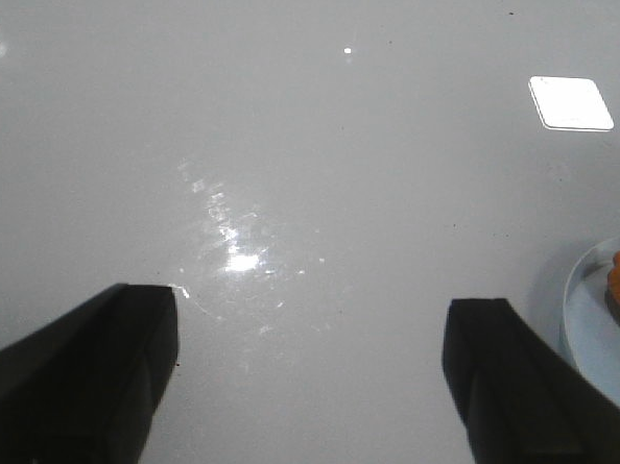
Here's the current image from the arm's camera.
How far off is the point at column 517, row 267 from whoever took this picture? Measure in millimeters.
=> 398 mm
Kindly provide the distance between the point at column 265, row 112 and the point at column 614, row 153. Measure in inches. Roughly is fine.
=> 13 in
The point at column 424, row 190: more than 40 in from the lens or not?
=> no
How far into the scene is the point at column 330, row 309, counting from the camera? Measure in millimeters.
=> 368 mm
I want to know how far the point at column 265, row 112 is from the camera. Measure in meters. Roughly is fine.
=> 0.47 m
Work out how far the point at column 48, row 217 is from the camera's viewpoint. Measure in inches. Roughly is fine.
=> 16 in
